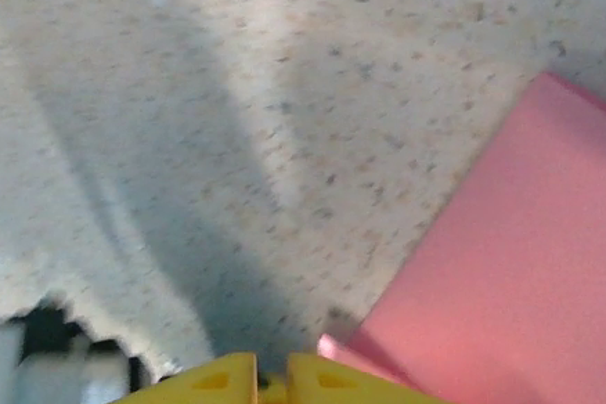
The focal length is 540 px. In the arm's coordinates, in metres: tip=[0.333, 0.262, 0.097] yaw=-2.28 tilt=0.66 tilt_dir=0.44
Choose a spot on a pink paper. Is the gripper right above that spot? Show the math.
Pink paper: pixel (545, 307)
Where the gripper would land: (439, 241)
Gap right in the picture ≈ 0.031 m
Gap up in the picture ≈ -0.014 m
Picture right, in the arm's axes = (cos(yaw), sin(yaw)) = (cos(-2.28), sin(-2.28)) = (-0.651, -0.759)
Picture up, in the arm's axes = (-sin(yaw), cos(yaw)) = (0.759, -0.651)
Move = gap right × picture right + gap up × picture up = 0.031 × (-0.651, -0.759) + (-0.014) × (0.759, -0.651) = (-0.031, -0.014) m
Target = tip + move = (0.333, 0.262) + (-0.031, -0.014) = (0.302, 0.248) m
Length of the move = √((-0.031)² + (-0.014)²) = 0.034 m
Lined up (within 0.02 m)? 0.034 ≥ 0.02, so no
